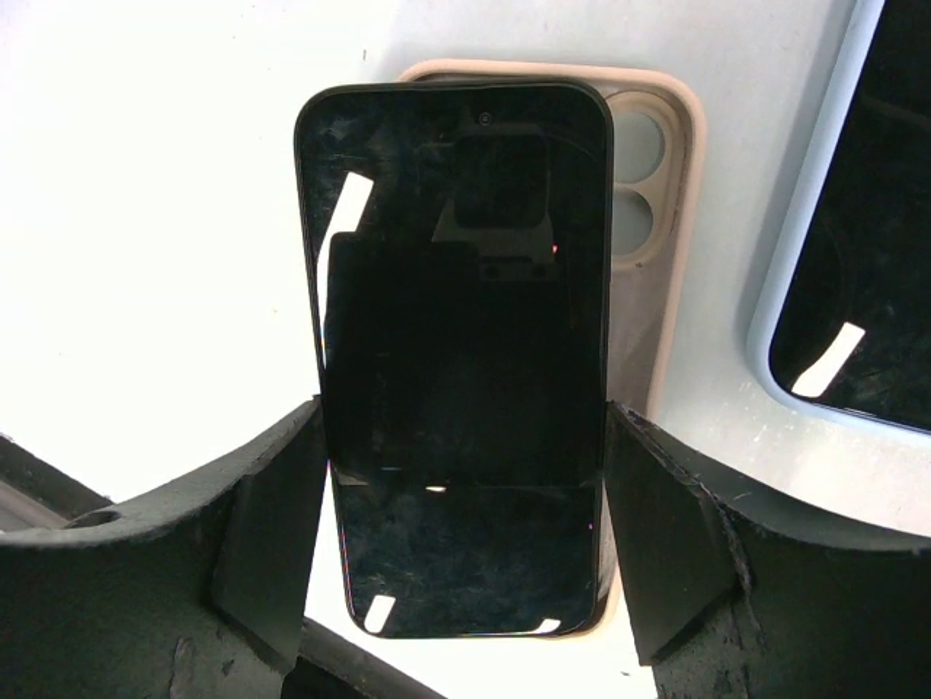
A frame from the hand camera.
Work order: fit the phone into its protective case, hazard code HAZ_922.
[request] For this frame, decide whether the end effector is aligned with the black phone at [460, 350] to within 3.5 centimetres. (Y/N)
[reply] Y
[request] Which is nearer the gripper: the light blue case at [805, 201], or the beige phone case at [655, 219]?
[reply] The beige phone case
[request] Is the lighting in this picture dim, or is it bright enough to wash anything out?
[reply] The lighting is bright, and the surface on the left looks washed out.
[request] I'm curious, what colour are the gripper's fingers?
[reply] The gripper's fingers are black.
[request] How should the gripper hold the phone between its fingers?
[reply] Gently by its side edges, without squeezing hard.
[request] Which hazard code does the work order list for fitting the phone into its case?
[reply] The work order lists hazard code HAZ_922.
